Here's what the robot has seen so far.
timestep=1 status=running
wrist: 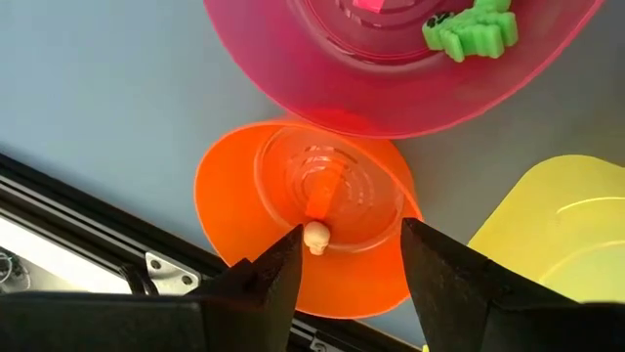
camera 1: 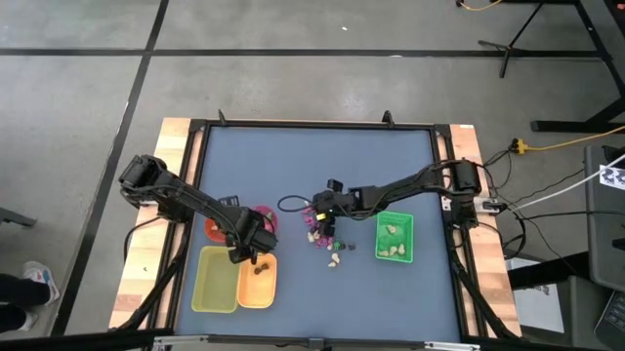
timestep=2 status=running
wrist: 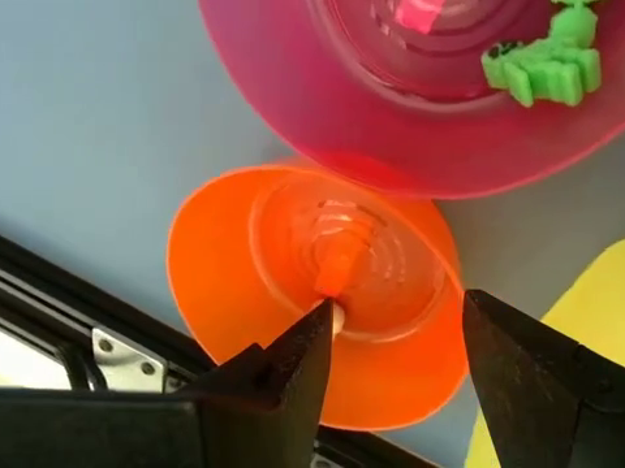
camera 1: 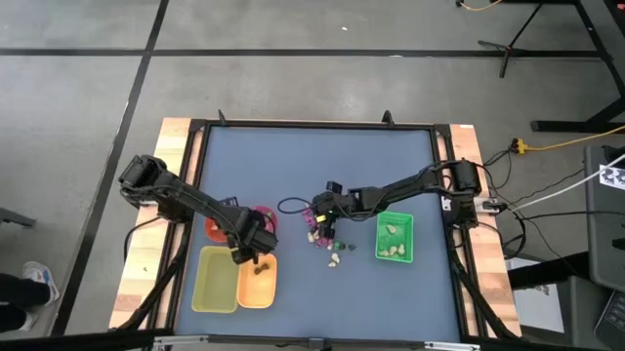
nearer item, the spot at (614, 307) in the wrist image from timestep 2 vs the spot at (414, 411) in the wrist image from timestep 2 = spot at (614, 307) in the wrist image from timestep 2
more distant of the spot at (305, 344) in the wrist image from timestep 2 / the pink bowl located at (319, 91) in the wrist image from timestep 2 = pink bowl located at (319, 91) in the wrist image from timestep 2
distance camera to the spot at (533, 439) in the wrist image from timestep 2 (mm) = 68
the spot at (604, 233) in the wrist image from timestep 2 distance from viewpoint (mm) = 140
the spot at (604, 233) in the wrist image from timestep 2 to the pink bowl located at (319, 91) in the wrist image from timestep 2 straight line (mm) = 111
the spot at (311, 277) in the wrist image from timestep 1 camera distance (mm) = 197
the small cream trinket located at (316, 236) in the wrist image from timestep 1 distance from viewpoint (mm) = 196
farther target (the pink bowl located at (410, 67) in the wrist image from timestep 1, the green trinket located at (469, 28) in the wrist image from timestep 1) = pink bowl
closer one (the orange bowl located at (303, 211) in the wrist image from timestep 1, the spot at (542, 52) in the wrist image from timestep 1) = spot at (542, 52) in the wrist image from timestep 1
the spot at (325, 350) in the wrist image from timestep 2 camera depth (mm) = 90
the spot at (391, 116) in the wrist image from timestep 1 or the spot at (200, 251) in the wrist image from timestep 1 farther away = spot at (200, 251) in the wrist image from timestep 1
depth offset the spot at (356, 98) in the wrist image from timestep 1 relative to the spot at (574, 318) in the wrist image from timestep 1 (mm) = 95
